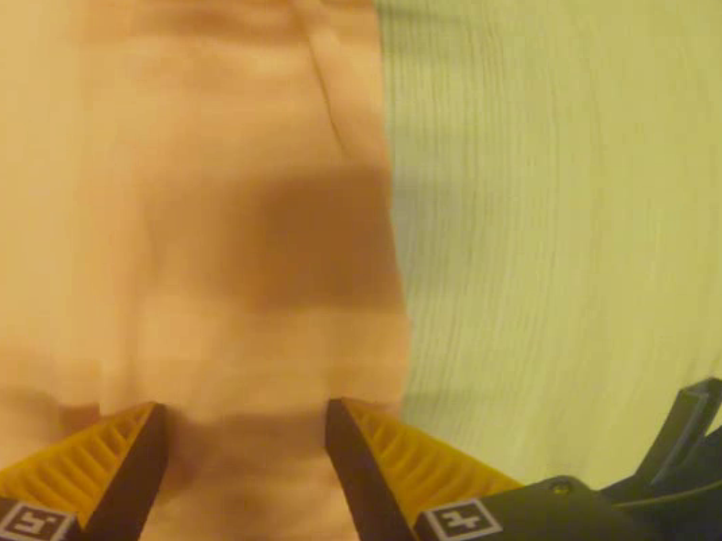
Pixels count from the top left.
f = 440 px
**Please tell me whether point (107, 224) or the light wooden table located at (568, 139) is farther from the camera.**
light wooden table located at (568, 139)

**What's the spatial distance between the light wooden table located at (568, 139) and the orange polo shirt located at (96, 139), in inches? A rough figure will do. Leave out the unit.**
6

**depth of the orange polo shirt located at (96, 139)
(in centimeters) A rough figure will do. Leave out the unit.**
10

